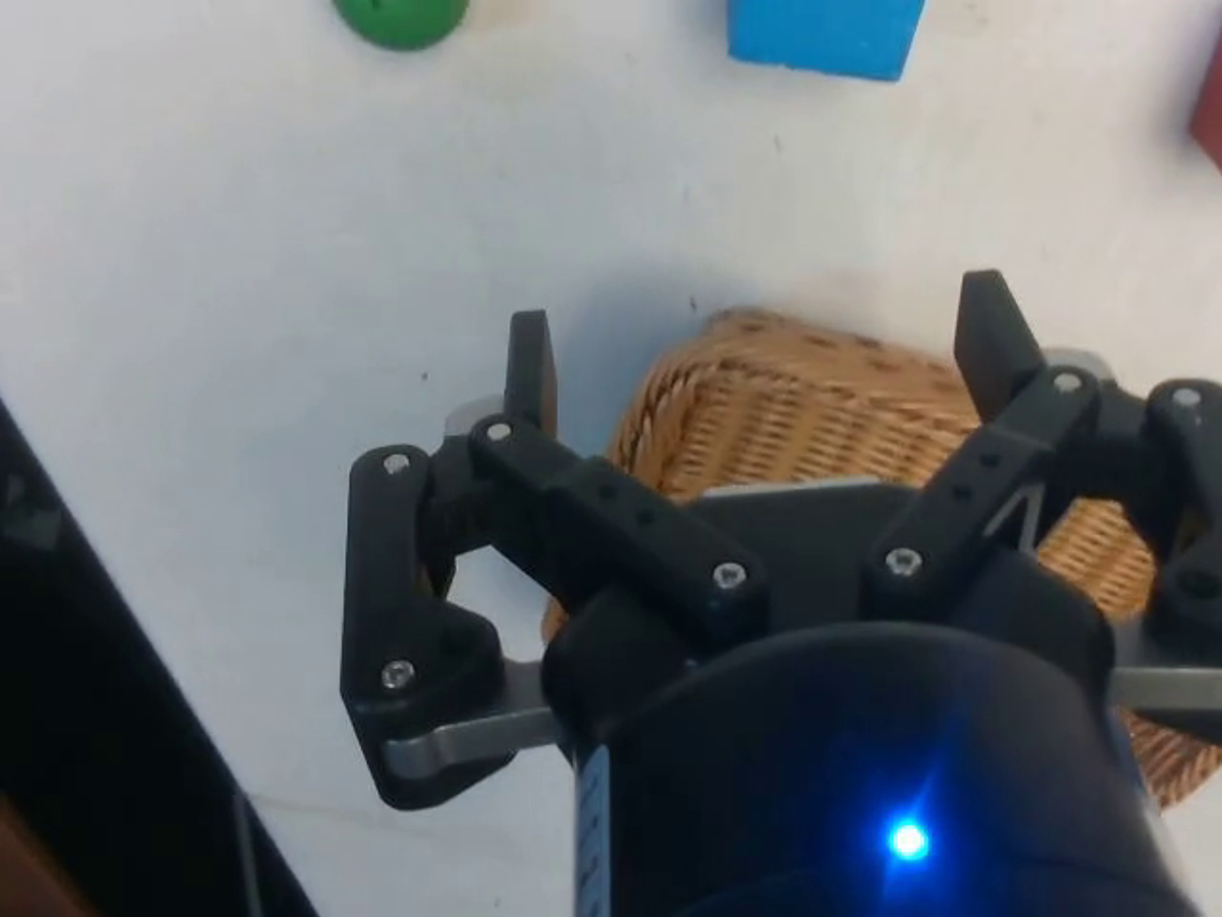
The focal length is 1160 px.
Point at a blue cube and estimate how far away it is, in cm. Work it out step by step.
Position in the image: (829, 37)
Endpoints: (730, 41), (911, 41)
Span in pixels = 911 − 730 = 181 px
Real span ≈ 4.9 cm
Distance from the camera = focal length × real span / span in pixels = 1160 × 4.9 / 181 = 31.4 cm
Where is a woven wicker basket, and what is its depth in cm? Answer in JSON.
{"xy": [770, 425], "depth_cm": 45.7}
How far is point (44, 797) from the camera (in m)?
1.55
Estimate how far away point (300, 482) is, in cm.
51.3
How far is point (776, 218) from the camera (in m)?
0.41
